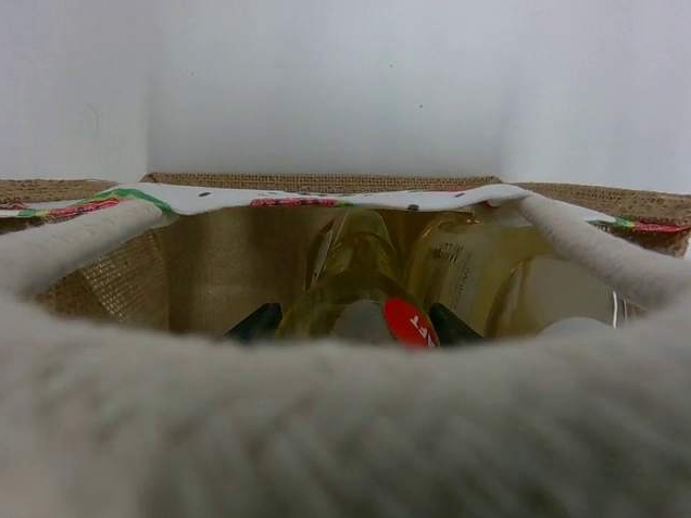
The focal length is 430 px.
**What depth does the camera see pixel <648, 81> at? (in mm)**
266 millimeters.

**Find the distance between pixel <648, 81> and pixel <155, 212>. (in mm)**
305 millimeters.

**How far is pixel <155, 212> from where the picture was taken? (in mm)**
108 millimeters.

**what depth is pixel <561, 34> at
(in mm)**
261 millimeters.

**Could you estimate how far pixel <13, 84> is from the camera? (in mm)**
256 millimeters.

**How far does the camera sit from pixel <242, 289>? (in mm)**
258 millimeters.

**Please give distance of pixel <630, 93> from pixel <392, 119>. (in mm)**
154 millimeters.

